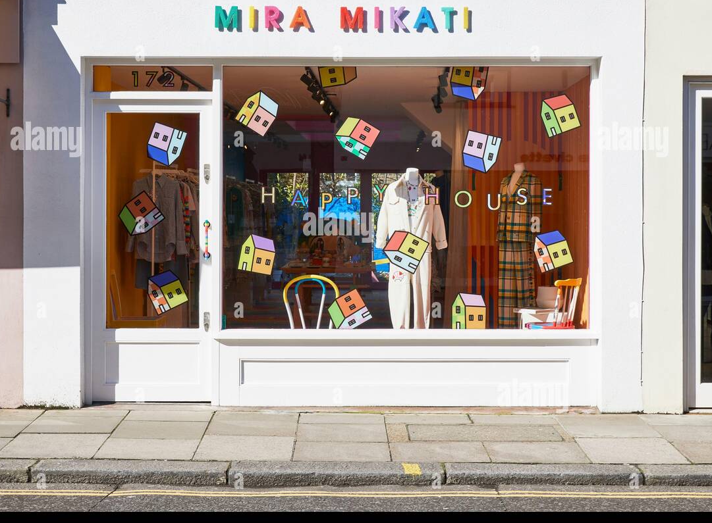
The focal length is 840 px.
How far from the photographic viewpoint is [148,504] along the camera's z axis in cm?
534

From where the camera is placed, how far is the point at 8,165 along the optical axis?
7675 mm

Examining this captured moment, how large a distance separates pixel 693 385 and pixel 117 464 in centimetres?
520

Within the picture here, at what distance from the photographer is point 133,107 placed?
7.88 meters

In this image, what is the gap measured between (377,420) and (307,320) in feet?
4.14

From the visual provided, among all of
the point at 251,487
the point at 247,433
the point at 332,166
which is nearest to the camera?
the point at 251,487

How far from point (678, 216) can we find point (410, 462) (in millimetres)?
3565

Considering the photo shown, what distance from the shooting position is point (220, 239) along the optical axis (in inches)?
313

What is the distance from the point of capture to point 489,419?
24.5ft

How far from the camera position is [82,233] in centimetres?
768

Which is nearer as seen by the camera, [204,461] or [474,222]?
[204,461]

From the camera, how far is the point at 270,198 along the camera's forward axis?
802 cm

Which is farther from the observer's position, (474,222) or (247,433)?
(474,222)

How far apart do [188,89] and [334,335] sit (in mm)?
2709

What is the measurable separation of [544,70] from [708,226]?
2.10 metres

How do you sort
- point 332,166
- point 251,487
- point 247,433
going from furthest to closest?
point 332,166, point 247,433, point 251,487

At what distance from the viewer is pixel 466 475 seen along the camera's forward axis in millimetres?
5840

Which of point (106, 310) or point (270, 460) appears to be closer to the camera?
point (270, 460)

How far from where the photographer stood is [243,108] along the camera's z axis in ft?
26.1

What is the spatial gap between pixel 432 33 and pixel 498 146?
50.4 inches

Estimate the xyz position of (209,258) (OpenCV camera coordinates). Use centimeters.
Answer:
(-139, -3, 796)

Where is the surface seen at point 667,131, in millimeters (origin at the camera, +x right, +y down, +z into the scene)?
(2836, -1188, 7709)

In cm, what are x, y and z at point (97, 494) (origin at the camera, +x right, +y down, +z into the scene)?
(-172, 155, 556)
